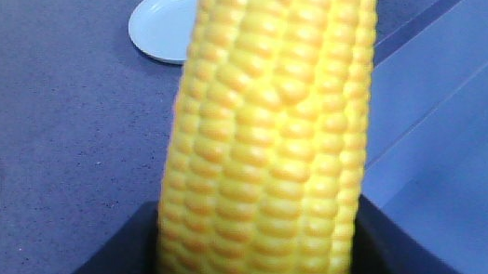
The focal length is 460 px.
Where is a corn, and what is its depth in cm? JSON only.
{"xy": [266, 157], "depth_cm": 9.1}
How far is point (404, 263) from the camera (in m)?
0.09
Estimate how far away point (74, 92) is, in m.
0.68
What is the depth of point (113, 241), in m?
0.10
